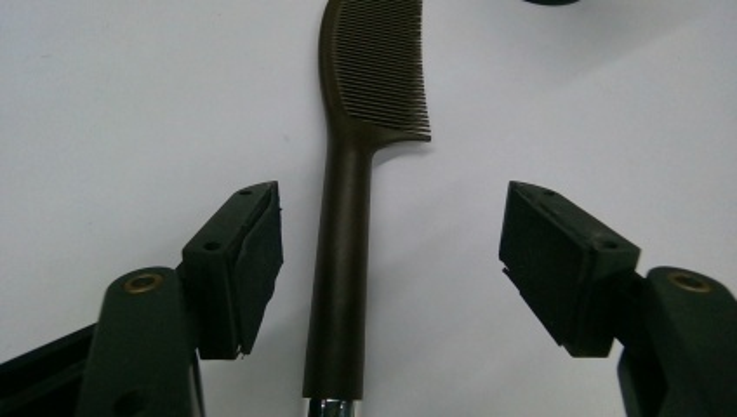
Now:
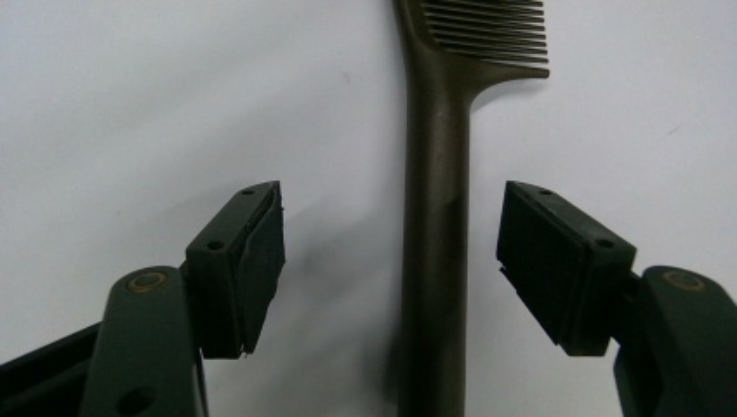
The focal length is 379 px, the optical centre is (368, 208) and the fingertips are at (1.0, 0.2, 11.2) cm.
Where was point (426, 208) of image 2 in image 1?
[336, 228]
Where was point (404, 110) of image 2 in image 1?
[328, 163]
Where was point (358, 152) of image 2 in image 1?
[290, 190]
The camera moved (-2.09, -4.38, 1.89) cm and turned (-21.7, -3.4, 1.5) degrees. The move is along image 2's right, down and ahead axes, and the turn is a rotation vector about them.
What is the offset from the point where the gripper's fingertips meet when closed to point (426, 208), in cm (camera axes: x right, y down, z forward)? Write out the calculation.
Same point in image 1: (336, 228)
Lens distortion: small
Corrected for the turn = (336, 228) rotated by (21.7, 3.4, -1.5) degrees = (356, 81)
Shift in y = 81 − 208 = -127 px
Pixels from centre = 81 − 208 = -127 px
Depth = (focal length × move down − pixels from centre × move ahead) / shift = (379 × (-4.38) − (-127) × 1.89) / (-127) = (-1660.02 − (-240.03)) / (-127) = -1419.99 / (-127) = 11.2 cm
Right of the camera = (x − centre x) × depth / focal length = (426 − 368) × 11.2 / 379 = 1.7 cm
Down from the camera = (y − centre y) × depth / focal length = (208 − 208) × 11.2 / 379 = 0.0 cm
From the fingertips = (right, down, depth) − fingertips = (1.7, 0.0, 11.2) − (1.0, 0.2, 11.2) = (0.7, -0.2, 0.0) cm
If I closed now, would that point be between the fingertips? yes
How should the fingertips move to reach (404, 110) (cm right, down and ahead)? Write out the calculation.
Same point in image 1: (328, 163)
Lens distortion: small
Corrected for the turn = (328, 163) rotated by (21.7, 3.4, -1.5) degrees = (344, 4)
Shift in y = 4 − 110 = -106 px
Pixels from centre = 4 − 208 = -204 px
Depth = (focal length × move down − pixels from centre × move ahead) / shift = (379 × (-4.38) − (-204) × 1.89) / (-106) = (-1660.02 − (-385.56)) / (-106) = -1274.46 / (-106) = 12.0 cm
Right of the camera = (x − centre x) × depth / focal length = (404 − 368) × 12.0 / 379 = 1.1 cm
Down from the camera = (y − centre y) × depth / focal length = (110 − 208) × 12.0 / 379 = -3.1 cm
From the fingertips = (right, down, depth) − fingertips = (1.1, -3.1, 12.0) − (1.0, 0.2, 11.2) = (0.1, -3.3, 0.8) cm
If I closed now, would that point be between the fingertips? no
